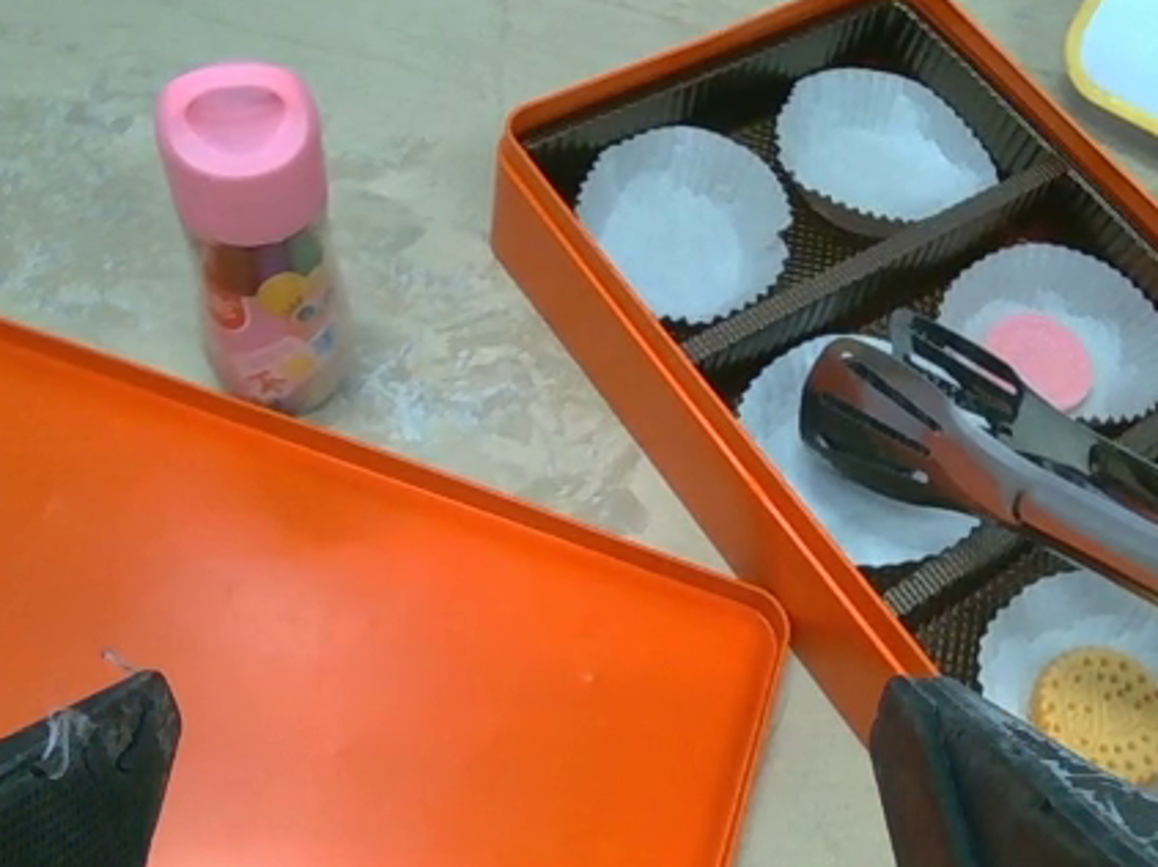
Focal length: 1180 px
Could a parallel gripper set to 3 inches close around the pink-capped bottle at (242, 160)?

yes

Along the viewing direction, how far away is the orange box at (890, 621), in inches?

roughly 13.2 inches

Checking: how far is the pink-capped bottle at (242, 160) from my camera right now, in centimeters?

roughly 30.1 centimeters

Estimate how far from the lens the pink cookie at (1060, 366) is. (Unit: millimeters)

roughly 443 millimeters

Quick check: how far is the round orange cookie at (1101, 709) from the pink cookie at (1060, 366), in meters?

roughly 0.134 meters

